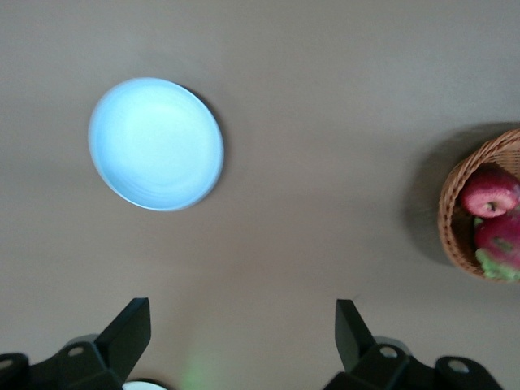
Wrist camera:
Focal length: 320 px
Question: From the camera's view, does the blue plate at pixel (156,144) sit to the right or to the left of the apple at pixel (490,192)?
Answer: Left.

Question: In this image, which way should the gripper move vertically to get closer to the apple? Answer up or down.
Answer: Up.

